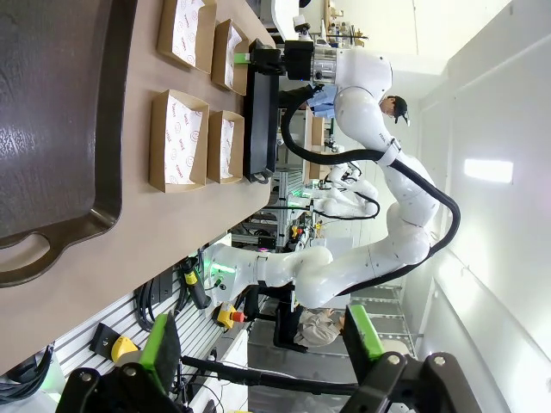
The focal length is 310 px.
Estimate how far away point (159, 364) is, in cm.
10.0
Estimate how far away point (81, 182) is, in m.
0.288
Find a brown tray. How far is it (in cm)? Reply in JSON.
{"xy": [64, 47], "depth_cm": 22.7}
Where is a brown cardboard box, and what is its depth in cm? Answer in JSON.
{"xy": [215, 152], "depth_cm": 58.7}
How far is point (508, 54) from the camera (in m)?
2.027
